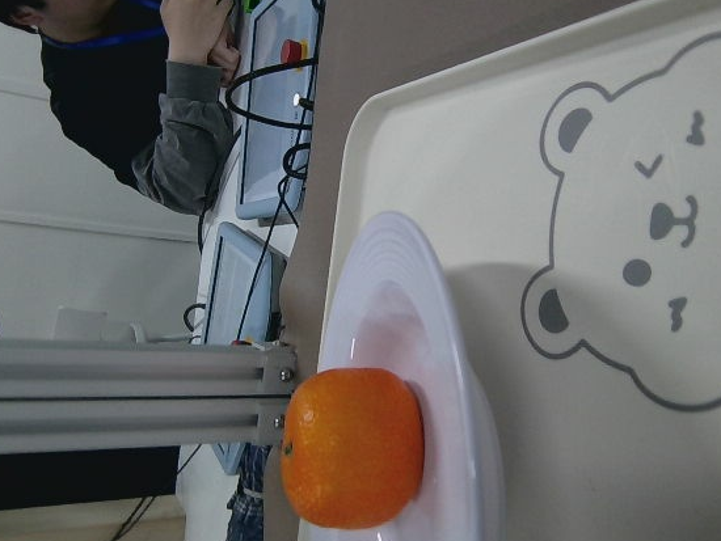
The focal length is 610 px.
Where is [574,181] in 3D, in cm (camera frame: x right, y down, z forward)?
(8.0, -3.3, 22.2)

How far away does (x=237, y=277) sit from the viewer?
2.674ft

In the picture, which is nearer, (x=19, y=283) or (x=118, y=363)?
(x=118, y=363)

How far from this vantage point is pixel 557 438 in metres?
0.220

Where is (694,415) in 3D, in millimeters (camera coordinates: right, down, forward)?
(98, 43, 175)

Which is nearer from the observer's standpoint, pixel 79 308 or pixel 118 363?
pixel 118 363

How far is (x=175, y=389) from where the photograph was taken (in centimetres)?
39.1

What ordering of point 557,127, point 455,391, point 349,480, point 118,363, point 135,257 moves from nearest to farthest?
point 455,391 → point 349,480 → point 557,127 → point 118,363 → point 135,257

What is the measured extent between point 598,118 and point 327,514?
17.1 cm

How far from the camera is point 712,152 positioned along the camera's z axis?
0.177 metres

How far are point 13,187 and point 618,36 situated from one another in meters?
2.300

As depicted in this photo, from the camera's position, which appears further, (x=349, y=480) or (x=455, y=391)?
(x=349, y=480)

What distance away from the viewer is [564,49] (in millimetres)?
227

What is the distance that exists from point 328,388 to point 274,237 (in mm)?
577

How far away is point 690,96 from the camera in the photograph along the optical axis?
0.605 feet

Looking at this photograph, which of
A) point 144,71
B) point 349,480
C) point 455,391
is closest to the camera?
point 455,391

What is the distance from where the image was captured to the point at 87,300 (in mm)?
2202

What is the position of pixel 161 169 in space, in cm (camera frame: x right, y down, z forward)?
(-32.7, -16.7, 100.9)

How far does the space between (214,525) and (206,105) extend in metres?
0.627

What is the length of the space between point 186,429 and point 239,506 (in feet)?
1.087

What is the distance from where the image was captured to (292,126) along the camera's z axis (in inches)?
21.79

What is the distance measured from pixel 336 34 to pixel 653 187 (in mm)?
296

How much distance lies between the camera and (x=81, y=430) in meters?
0.366
